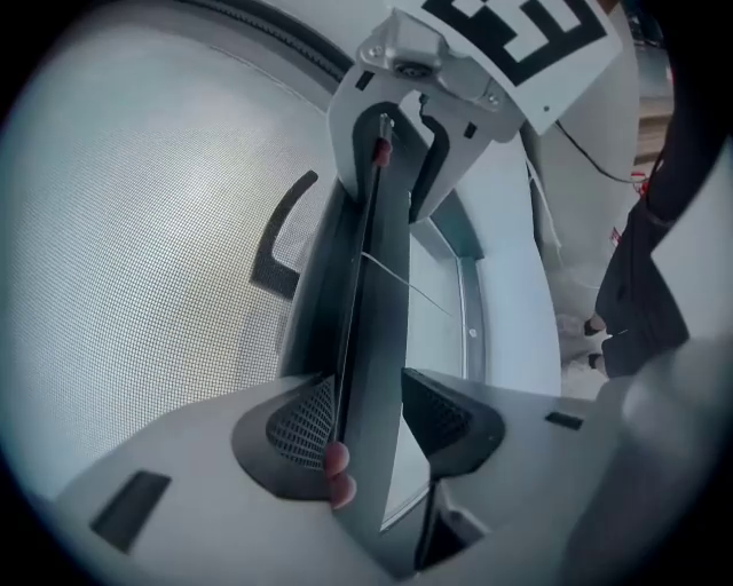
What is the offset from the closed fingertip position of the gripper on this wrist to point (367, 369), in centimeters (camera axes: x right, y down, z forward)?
(-0.8, 0.8, 1.8)

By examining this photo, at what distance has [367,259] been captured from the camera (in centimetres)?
14.7

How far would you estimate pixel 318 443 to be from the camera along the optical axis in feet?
0.271

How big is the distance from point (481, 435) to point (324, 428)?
0.299 ft

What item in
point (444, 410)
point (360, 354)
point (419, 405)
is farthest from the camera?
point (360, 354)

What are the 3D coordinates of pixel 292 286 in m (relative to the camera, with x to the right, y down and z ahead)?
(-0.069, -0.004, 0.152)

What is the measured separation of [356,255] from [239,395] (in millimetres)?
122

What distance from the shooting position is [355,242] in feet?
0.477

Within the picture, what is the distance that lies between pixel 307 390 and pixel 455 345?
67.1 cm

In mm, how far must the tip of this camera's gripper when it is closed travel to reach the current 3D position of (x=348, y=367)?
23

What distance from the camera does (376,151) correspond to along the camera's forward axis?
0.134 m

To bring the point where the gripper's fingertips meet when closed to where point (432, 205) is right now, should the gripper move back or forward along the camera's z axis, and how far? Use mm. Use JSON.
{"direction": "forward", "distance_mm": 26}

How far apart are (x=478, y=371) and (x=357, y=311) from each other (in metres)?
0.682

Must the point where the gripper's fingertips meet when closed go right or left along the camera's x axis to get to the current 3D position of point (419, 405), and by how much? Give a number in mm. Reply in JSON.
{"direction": "right", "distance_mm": 23}

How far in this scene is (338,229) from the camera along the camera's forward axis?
13.8cm

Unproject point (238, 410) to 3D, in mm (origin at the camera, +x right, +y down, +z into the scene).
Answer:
(-51, 47, 51)

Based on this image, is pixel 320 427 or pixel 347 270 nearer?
pixel 320 427

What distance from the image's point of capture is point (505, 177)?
0.385 metres

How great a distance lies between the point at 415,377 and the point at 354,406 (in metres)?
0.055

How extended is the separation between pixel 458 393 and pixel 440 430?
23 millimetres

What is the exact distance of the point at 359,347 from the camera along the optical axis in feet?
0.417

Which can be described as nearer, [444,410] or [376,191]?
[444,410]

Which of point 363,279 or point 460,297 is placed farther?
point 460,297

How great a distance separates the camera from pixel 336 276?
12.8 cm

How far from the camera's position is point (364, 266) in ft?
0.473

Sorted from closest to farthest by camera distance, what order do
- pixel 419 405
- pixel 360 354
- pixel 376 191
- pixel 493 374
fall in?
pixel 419 405 → pixel 360 354 → pixel 376 191 → pixel 493 374

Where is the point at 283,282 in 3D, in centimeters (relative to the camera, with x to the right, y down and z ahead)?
(-7.5, -0.8, 14.6)
